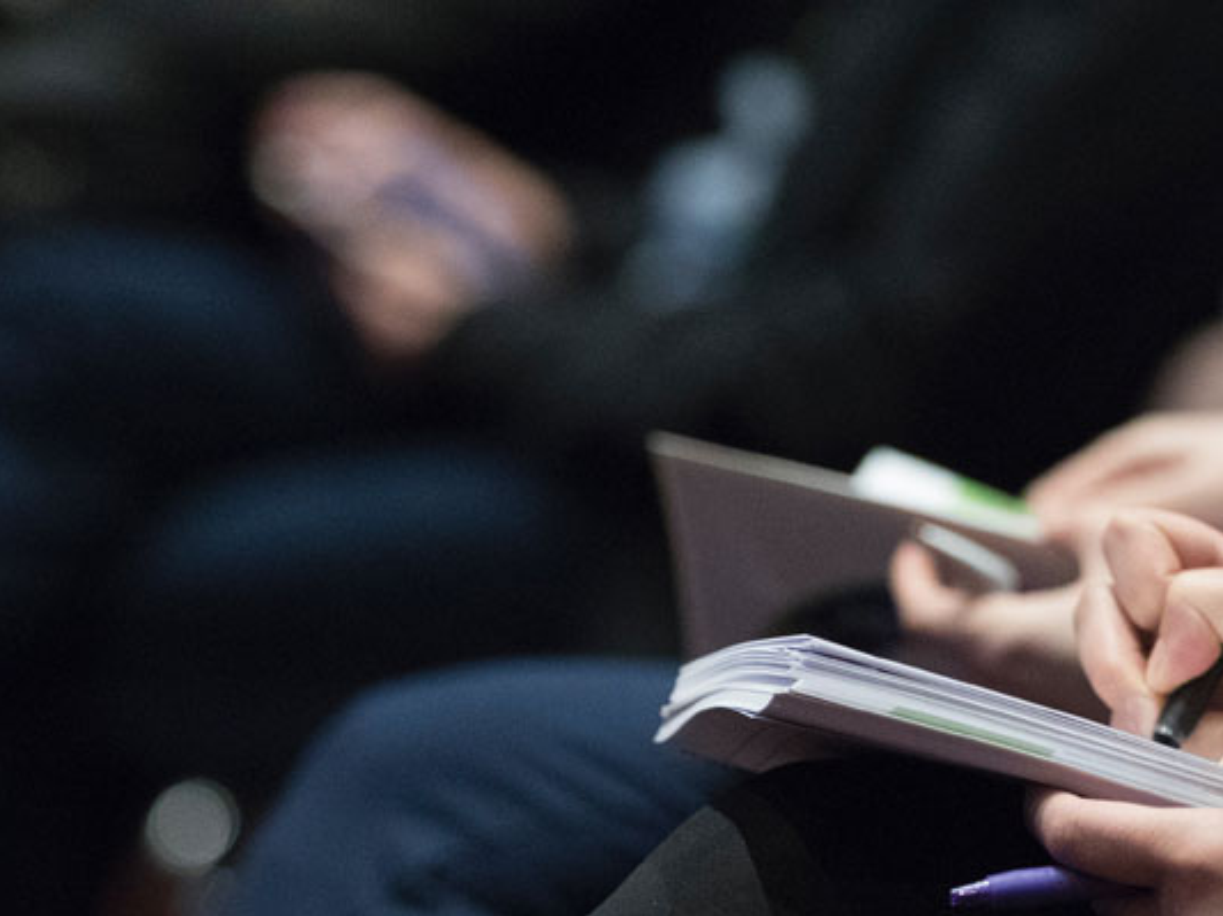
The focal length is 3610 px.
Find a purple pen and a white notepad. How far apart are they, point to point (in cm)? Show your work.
Purple pen: pixel (1031, 889), depth: about 103.7 cm
White notepad: pixel (971, 735), depth: about 100.8 cm
Difference in the image plane: about 5.0 cm
Depth difference = 103.7 - 100.8 = 2.9 cm
Total distance = sqrt(difference in the image plane^2 + depth difference^2) = sqrt(5.0^2 + 2.9^2) = 5.8 cm
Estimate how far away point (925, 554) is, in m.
1.289
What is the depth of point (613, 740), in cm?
127.9
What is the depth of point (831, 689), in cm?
100.9
